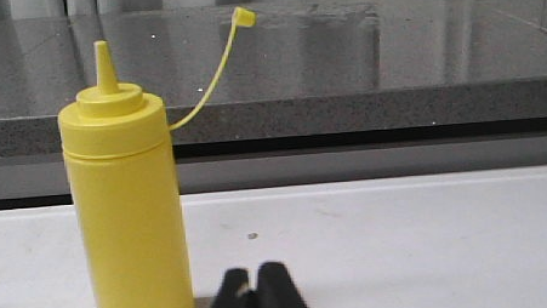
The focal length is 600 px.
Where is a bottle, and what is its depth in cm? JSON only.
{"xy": [117, 142], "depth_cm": 32.5}
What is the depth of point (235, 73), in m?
0.664
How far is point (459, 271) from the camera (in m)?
0.449
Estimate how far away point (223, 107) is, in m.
0.564
